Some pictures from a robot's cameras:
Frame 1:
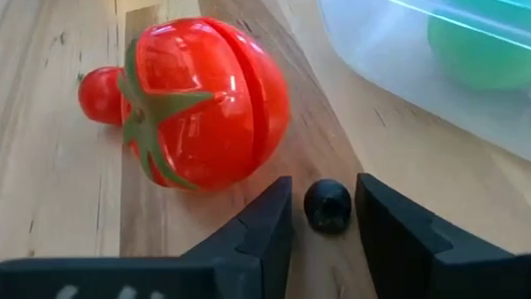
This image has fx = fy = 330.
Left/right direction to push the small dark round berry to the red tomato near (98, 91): left.
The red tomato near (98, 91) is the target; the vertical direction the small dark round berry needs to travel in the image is up.
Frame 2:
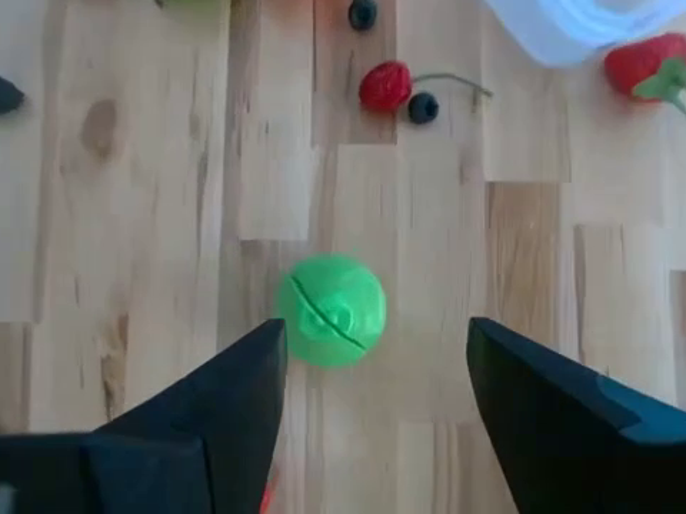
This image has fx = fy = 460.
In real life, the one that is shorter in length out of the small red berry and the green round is the small red berry.
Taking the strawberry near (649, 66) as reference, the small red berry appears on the left side in the photo.
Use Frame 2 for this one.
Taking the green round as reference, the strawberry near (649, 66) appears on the right side in the photo.
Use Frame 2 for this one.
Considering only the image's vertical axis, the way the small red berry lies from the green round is up.
